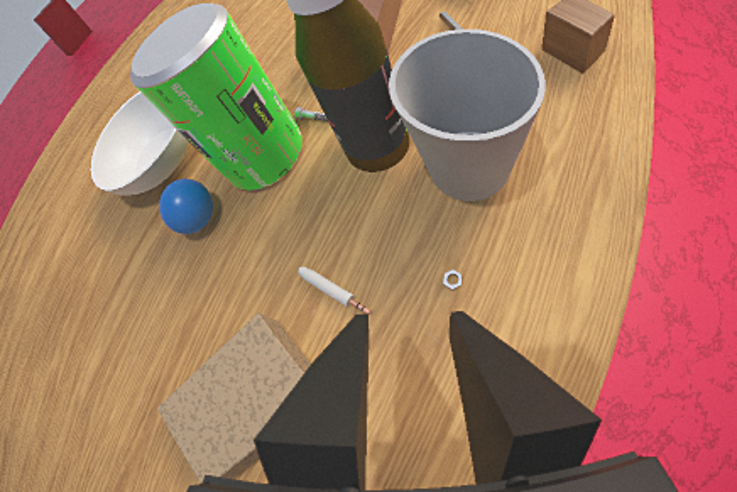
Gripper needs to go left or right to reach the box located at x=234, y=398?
For the box located at x=234, y=398, it's left.
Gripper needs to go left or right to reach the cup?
For the cup, it's right.
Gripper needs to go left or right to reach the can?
For the can, it's left.
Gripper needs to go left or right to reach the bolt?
For the bolt, it's left.
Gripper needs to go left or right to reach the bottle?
For the bottle, it's left.
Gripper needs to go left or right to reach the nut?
For the nut, it's right.
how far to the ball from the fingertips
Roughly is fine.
0.17 meters in a straight line.
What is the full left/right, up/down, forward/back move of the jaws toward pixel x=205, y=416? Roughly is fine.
Shift 0.11 meters left, 0.08 meters down and 0.02 meters forward.
